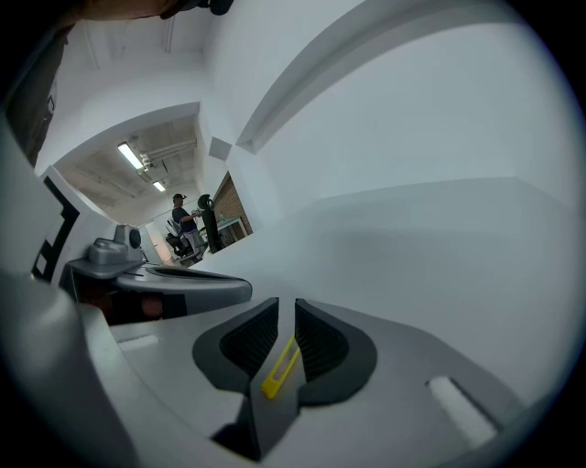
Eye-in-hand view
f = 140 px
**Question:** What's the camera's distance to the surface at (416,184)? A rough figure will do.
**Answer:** Approx. 45 centimetres

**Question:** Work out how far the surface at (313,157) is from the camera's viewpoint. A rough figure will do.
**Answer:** Approx. 80 centimetres

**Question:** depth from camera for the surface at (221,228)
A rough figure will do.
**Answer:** Approx. 235 centimetres

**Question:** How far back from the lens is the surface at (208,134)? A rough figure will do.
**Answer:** Approx. 112 centimetres

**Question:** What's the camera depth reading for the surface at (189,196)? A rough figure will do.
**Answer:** Approx. 486 centimetres

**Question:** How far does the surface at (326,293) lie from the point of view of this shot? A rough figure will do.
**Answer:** Approx. 19 centimetres

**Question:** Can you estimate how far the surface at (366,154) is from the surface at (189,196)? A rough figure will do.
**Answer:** Approx. 639 centimetres

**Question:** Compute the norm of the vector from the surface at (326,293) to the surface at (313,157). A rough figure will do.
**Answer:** Approx. 84 centimetres

